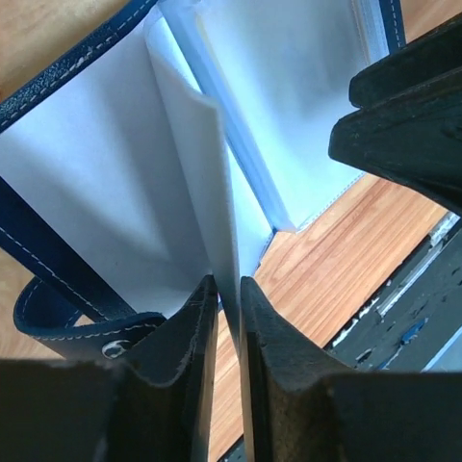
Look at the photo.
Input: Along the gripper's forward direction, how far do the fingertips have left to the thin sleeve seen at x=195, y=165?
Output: 0.9 centimeters
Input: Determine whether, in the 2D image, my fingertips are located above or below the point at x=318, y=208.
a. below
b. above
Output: a.
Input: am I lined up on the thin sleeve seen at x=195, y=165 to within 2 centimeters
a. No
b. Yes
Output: a.
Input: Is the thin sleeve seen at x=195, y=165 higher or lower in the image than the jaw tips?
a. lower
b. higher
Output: b.
